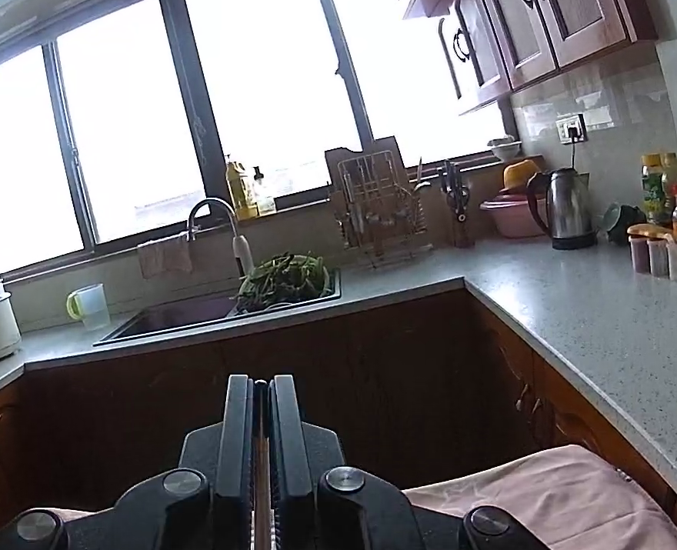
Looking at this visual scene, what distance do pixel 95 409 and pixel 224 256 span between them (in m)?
0.751

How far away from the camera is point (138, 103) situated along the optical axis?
1892 millimetres

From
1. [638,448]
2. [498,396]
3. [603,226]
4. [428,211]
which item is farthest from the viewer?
[428,211]

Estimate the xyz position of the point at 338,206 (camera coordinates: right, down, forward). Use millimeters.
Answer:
(1, -231, 1598)

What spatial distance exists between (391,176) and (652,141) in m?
0.892

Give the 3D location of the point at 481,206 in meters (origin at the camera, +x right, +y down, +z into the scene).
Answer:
(0.514, -0.238, 1.628)

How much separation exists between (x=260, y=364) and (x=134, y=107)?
1357 millimetres

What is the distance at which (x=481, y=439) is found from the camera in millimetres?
1313

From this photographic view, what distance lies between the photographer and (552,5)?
822mm

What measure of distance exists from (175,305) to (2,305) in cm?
67.8

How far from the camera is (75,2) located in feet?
5.640

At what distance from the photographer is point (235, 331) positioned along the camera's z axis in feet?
4.206

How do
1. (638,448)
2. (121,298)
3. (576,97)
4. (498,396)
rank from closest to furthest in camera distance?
(638,448) → (498,396) → (576,97) → (121,298)

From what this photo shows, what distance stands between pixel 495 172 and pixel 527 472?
1.399m

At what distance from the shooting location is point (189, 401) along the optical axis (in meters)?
1.325

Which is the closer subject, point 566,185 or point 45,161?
point 566,185

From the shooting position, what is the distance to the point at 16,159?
1905 mm

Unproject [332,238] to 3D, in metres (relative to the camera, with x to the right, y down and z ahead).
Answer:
(-0.021, -0.134, 1.770)

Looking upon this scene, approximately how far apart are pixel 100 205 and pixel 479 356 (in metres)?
1.734

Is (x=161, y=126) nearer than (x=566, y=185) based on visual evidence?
No

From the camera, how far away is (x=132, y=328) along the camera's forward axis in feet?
5.034

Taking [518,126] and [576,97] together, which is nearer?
[576,97]

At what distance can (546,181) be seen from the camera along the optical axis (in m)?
1.301
